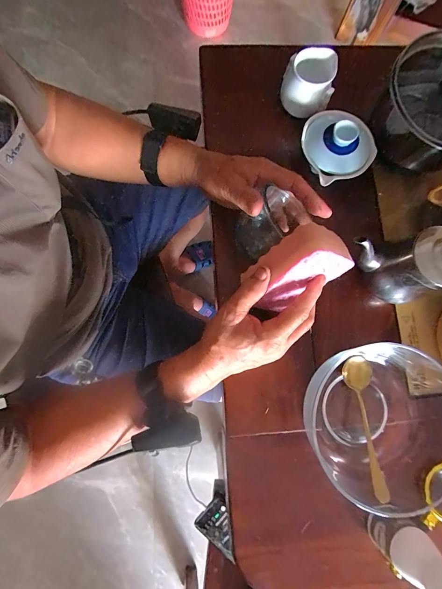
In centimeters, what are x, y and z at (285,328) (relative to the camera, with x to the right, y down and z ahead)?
(6.8, 3.6, 30.1)

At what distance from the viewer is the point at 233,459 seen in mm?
367

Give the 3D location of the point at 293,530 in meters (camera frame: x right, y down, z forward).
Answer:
(0.091, 0.296, 0.356)

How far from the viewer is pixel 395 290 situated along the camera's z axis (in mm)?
363

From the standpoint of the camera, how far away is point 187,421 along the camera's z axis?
1.022 ft

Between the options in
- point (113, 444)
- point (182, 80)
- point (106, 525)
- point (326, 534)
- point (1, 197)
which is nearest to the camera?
point (1, 197)

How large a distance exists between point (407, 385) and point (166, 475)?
88.2 centimetres

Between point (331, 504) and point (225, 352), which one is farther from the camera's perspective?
point (331, 504)

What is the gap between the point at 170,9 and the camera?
1.144m

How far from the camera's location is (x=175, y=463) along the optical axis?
97.9 cm

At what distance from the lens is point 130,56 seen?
1.171 metres

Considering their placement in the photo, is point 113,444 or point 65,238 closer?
point 113,444

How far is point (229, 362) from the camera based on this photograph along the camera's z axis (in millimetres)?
321

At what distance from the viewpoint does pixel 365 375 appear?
14.32 inches

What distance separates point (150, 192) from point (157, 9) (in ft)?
3.811

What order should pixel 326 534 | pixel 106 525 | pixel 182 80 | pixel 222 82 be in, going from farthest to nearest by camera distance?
pixel 182 80 → pixel 106 525 → pixel 222 82 → pixel 326 534

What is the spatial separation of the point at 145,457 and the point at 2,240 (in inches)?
37.02

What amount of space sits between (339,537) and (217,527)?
32.8cm

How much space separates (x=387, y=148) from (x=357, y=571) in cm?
55.9

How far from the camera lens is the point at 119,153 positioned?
37.7 cm

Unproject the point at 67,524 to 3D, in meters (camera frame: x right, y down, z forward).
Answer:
(-0.504, 0.755, 0.933)

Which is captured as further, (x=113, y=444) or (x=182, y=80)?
(x=182, y=80)

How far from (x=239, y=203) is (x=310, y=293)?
0.127 meters
